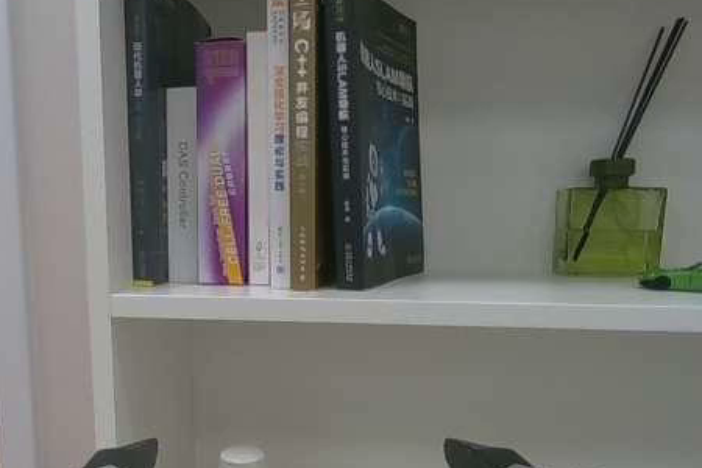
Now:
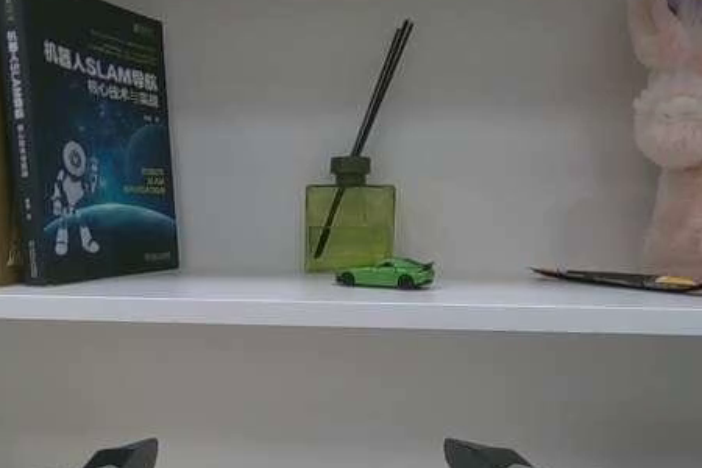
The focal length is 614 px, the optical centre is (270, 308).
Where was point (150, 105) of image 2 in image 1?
[408, 106]
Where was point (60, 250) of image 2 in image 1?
[368, 253]
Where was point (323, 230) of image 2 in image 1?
[583, 232]
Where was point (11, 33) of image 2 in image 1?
[340, 34]
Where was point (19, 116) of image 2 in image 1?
[343, 117]
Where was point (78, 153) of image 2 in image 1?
[374, 155]
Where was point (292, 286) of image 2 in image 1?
[599, 290]
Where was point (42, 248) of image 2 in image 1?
[359, 252]
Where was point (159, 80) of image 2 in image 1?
[414, 81]
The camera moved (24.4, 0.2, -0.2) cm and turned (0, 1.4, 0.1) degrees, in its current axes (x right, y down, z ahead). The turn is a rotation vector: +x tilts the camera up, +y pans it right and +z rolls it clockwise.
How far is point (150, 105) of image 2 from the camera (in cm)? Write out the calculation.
Same point in image 1: (408, 106)
Lens distortion: small
Corrected for the turn = (408, 106) rotated by (0, -1.4, -0.1) degrees = (392, 107)
Disparity in x = 392 − 150 = 242 px
Pixels from centre = 392 − 270 = 122 px
Depth = (focal length × move right − pixels from centre × move ahead) ÷ disparity = (614 × 24.4 − 122 × (-0.2)) ÷ 242 = (14981.6 − (-24.4)) ÷ 242 = 15006 ÷ 242 = 62.0 cm
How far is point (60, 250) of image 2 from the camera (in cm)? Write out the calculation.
Same point in image 1: (368, 253)
Lens distortion: small
Corrected for the turn = (368, 253) rotated by (0, -1.4, -0.1) degrees = (353, 253)
Disparity in x = 353 − 60 = 293 px
Pixels from centre = 353 − 270 = 83 px
Depth = (focal length × move right − pixels from centre × move ahead) ÷ disparity = (614 × 24.4 − 83 × (-0.2)) ÷ 293 = (14981.6 − (-16.6)) ÷ 293 = 14998.2 ÷ 293 = 51.2 cm
